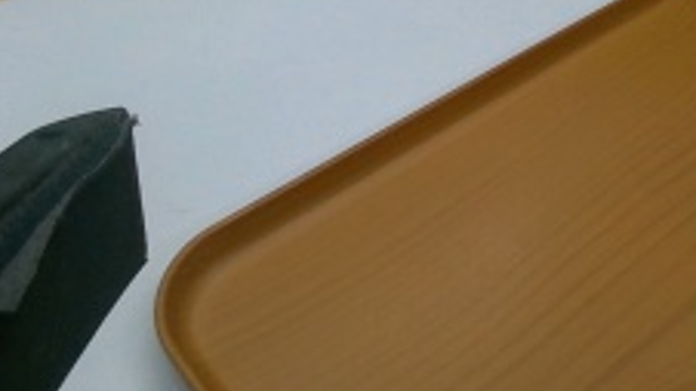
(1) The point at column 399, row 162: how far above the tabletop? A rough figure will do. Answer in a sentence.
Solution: Its height is 0 mm.
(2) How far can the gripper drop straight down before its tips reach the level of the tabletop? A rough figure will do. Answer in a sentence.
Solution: The drop is 112 mm.
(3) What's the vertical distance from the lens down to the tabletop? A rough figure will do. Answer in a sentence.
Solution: The camera is at 187 mm.
